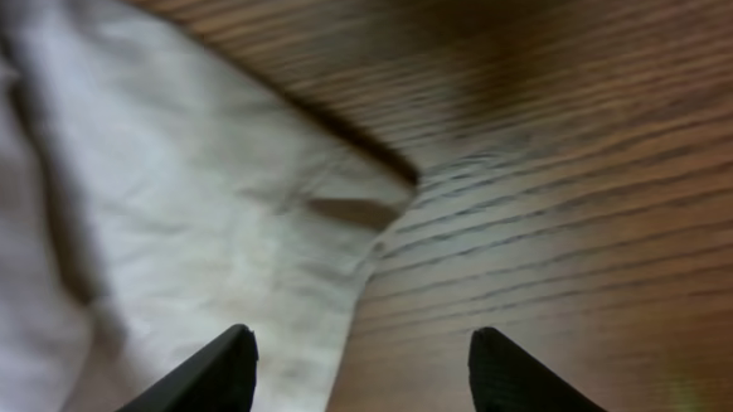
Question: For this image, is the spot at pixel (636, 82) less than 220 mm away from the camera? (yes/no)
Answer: yes

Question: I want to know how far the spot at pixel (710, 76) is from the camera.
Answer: 108 mm

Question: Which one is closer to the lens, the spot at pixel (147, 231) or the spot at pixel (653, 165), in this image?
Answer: the spot at pixel (653, 165)

